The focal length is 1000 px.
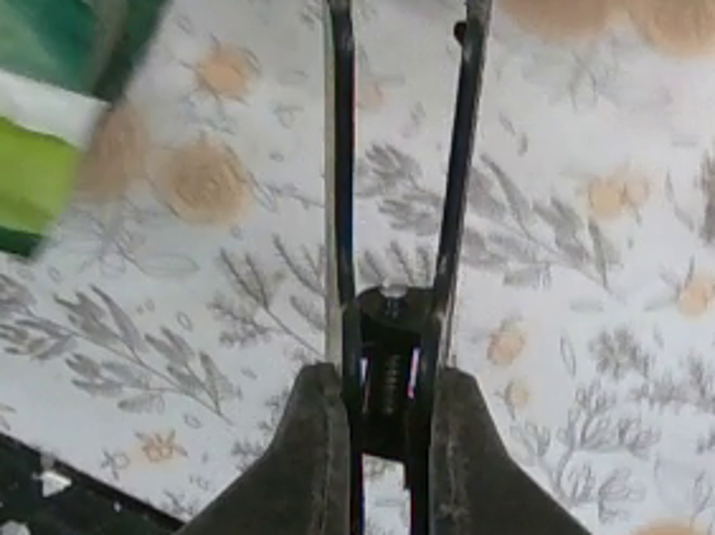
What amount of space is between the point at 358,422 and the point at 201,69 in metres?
0.242

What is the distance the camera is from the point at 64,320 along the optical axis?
35.7 centimetres

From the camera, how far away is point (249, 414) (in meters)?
0.360

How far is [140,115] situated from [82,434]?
0.117m

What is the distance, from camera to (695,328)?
349 mm

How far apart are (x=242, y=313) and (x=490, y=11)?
134mm

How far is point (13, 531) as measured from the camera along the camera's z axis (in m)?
0.374

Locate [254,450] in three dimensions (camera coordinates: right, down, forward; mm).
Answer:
(-37, 66, 363)

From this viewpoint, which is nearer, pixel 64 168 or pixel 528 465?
pixel 64 168

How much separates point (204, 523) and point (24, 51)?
162 millimetres

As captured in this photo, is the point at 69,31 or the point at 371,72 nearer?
the point at 69,31

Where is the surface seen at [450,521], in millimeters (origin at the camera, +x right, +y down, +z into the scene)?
(8, 23, 89)

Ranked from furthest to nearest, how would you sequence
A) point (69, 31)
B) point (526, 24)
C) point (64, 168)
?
1. point (526, 24)
2. point (69, 31)
3. point (64, 168)

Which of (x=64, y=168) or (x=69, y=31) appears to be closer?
(x=64, y=168)

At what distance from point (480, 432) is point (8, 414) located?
286 mm

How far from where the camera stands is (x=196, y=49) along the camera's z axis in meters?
0.338

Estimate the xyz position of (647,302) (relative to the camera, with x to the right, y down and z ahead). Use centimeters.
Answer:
(10.3, 1.2, 34.8)

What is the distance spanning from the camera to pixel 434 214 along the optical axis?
1.132 feet

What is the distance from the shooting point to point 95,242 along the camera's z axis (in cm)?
35.1

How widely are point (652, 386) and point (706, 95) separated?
0.104m

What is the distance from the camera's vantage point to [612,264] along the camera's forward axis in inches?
13.61

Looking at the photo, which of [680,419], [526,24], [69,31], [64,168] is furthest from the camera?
[680,419]

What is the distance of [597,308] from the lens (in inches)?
13.72
